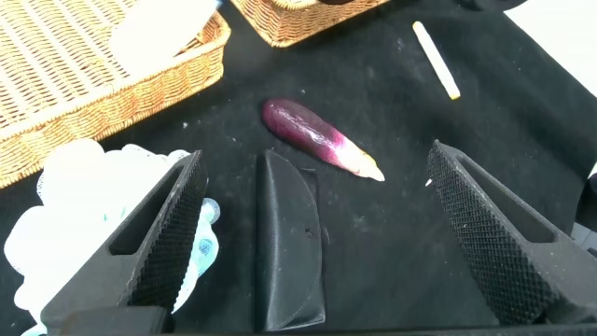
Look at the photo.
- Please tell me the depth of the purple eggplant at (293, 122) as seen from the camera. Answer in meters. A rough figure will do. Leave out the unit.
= 0.35
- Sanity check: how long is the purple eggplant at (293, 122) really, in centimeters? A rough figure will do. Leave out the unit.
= 15
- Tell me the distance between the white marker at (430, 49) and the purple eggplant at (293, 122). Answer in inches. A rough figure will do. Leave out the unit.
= 13
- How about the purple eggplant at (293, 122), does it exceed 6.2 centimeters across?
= no
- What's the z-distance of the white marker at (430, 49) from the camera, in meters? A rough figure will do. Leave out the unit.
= 0.51
